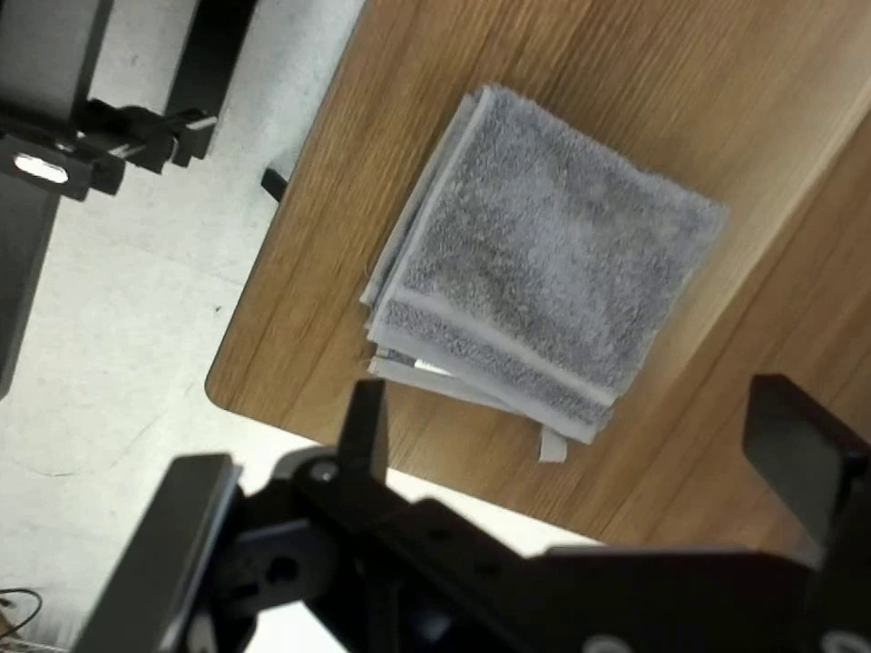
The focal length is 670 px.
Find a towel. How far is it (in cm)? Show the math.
Position in the image: (549, 243)
Endpoints: (410, 198), (655, 332)
Size in pixels = √((655 - 410)² + (332 - 198)²) = 279 px
Physical size ≈ 17.1 cm
Distance = focal length × physical size / size in pixels = 670 × 17.1 / 279 = 41.1 cm
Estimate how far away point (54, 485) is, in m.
1.288
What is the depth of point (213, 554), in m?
0.094
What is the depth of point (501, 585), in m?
0.080
